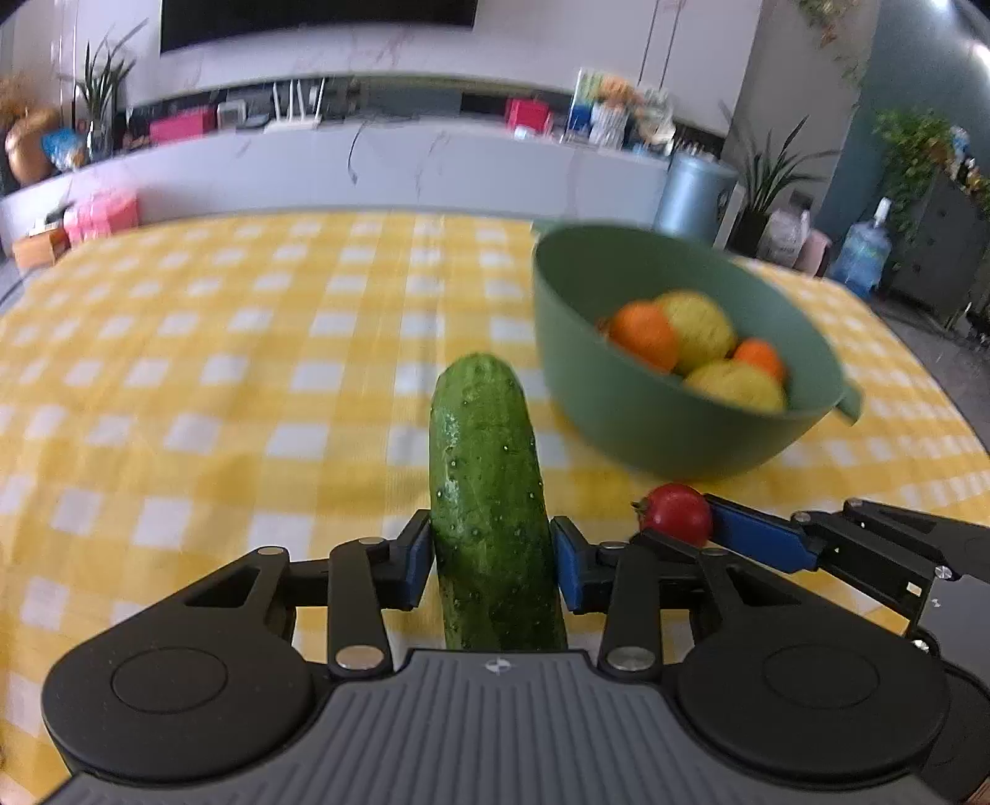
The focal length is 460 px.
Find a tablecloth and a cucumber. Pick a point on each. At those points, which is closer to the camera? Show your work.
Tablecloth: at (186, 372), depth ~ 24.6 cm
Cucumber: at (489, 496), depth ~ 13.5 cm
Comparison: 13.5 < 24.6
Closer: cucumber
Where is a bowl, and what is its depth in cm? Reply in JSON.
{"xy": [650, 428], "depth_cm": 19.7}
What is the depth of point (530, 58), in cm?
136.3
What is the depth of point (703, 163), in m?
1.304
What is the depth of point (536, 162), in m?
1.458
